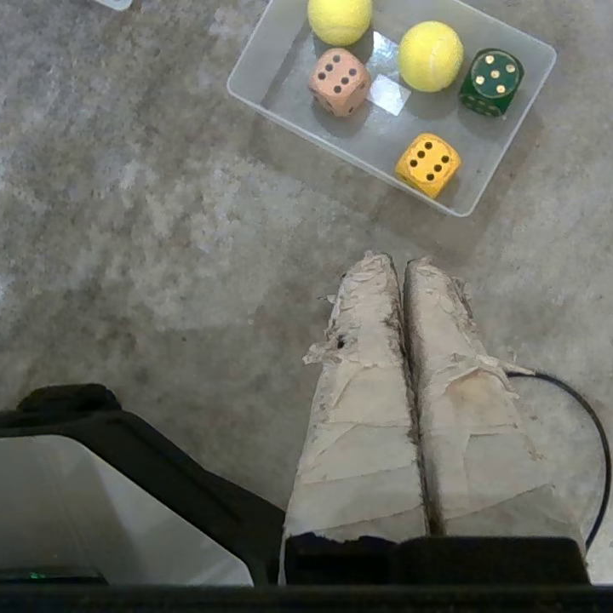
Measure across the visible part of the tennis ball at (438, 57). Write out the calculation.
Physical size ≈ 6.3 cm
Edges: (398, 57), (462, 57)
Size in the image = 462 - 398 = 64 px
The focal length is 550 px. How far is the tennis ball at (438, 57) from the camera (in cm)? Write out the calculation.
Depth = focal length * physical size / size in the image = 550 * 6.3 / 64 = 54.1 cm
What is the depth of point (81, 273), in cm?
62.1
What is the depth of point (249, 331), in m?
0.608
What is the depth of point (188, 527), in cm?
36.7
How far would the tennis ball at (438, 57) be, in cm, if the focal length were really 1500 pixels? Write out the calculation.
Depth = focal length * physical size / size in the image = 1500 * 6.3 / 64 = 147.7 cm
